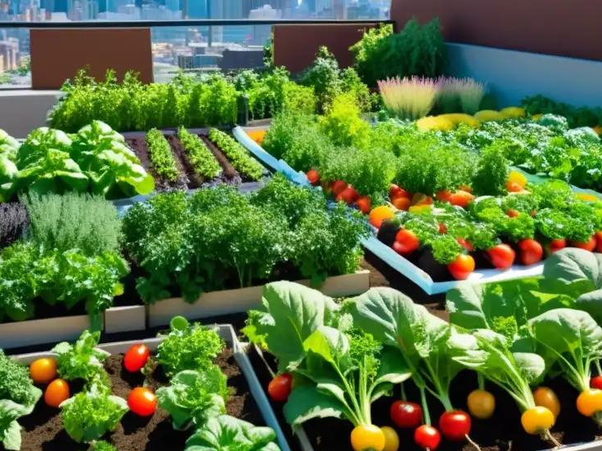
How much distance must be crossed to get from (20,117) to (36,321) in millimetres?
6192

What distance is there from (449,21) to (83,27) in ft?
16.6

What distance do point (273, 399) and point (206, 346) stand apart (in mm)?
355

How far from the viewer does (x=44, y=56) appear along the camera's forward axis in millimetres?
10230

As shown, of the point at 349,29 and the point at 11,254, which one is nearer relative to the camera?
the point at 11,254

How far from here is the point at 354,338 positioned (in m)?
3.19

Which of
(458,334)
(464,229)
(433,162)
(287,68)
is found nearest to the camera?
(458,334)

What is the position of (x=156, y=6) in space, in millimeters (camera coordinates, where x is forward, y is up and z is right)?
(70257, 18033, -11854)

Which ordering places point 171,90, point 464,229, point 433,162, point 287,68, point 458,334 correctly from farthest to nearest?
1. point 287,68
2. point 171,90
3. point 433,162
4. point 464,229
5. point 458,334

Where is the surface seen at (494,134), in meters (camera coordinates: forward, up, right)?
(7.50, 0.80, 1.70)

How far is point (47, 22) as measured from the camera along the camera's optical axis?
10.2 metres

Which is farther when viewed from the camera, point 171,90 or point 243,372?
point 171,90

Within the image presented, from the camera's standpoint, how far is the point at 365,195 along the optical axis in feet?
19.3

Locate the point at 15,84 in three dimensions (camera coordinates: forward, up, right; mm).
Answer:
(10334, 1699, -3431)

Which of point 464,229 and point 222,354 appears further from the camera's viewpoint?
point 464,229

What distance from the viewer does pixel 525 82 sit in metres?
9.89

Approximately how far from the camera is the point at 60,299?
4.12 m

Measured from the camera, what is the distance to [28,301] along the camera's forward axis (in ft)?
13.4

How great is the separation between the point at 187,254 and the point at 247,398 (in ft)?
3.53

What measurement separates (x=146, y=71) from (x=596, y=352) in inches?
321

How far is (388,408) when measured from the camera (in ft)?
10.6

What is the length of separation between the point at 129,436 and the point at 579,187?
14.6ft

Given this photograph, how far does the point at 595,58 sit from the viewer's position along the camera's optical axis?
954 cm
